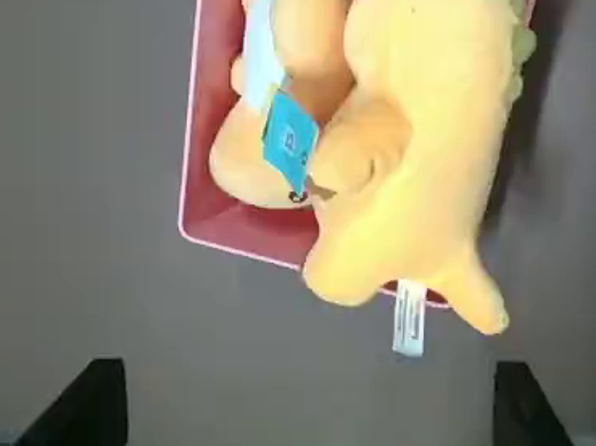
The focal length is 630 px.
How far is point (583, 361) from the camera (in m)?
0.586
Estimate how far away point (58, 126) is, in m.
0.647
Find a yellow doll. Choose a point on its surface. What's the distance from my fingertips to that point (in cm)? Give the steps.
Where the fingertips would meet: at (314, 371), depth ≈ 15.6 cm
Yellow doll: at (438, 42), depth ≈ 37.3 cm
Ahead = object depth − fingertip depth = 37.3 − 15.6 = 21.7 cm
Right of the fingertips ≈ 6.3 cm
Down from the fingertips ≈ -12.6 cm
Straight-line distance = √(ahead² + right² + down²) = √(21.7² + 6.3² + (-12.6)²) = 25.9 cm
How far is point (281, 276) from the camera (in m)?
0.636
